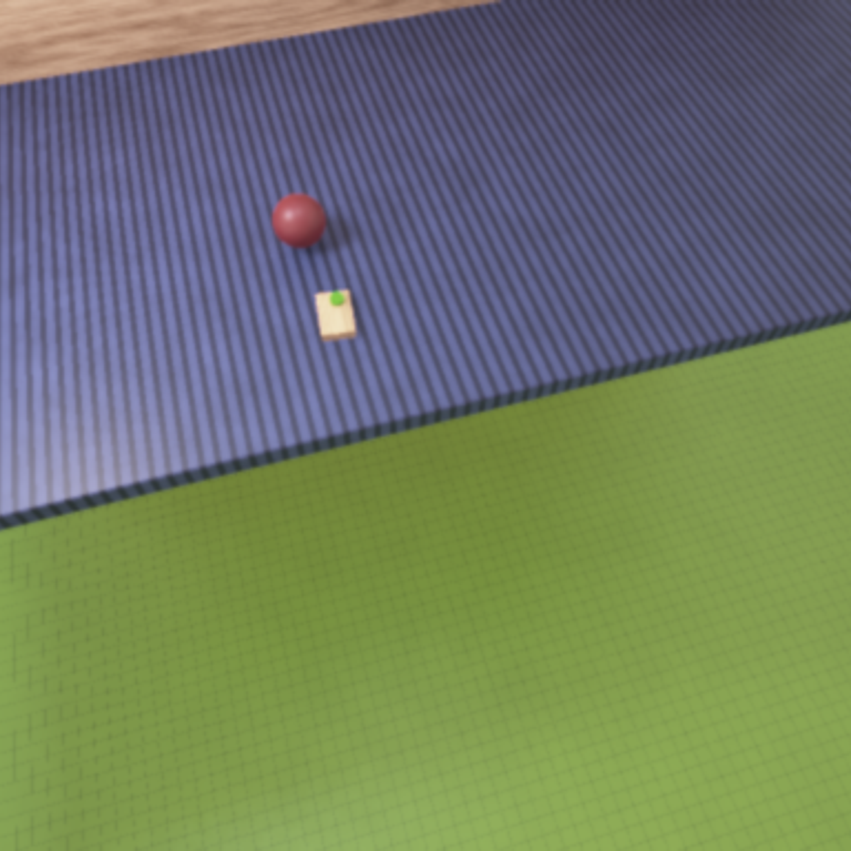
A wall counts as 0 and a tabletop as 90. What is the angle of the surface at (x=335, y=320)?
89 deg.
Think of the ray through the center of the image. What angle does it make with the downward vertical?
32 deg.
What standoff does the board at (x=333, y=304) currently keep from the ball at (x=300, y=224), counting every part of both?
8 centimetres.
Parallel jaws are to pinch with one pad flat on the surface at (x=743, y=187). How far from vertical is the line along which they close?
0 deg.
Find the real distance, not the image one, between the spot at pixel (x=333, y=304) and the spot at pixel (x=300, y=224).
11 centimetres.
